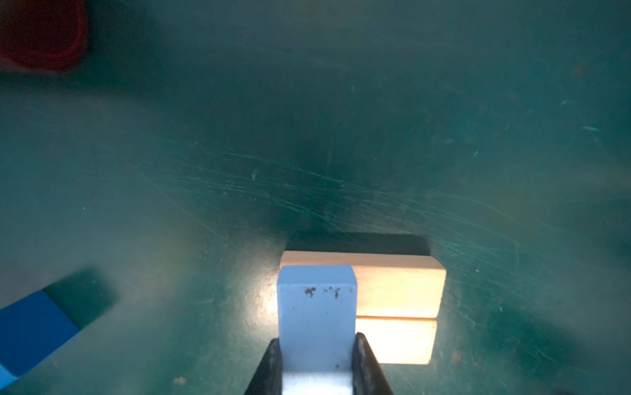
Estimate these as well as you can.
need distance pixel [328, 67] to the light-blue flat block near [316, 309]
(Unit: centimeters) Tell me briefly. About 9.0 cm, straight-line.
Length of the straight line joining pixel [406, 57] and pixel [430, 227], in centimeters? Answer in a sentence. It comes to 7.2 cm.
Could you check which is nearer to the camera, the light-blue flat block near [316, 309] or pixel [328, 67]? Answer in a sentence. The light-blue flat block near [316, 309] is nearer.
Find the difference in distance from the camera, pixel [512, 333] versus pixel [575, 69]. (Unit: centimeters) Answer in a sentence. I'd say 2.4 cm.
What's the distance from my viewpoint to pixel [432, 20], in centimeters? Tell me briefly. Roughly 9.6 cm from the viewpoint.
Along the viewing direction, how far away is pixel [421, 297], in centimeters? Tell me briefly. Close to 10.0 cm.
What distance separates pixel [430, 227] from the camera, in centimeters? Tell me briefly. Around 11.1 cm.
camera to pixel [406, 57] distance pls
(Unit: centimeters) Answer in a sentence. Pixel [406, 57] sits about 9.8 cm away.
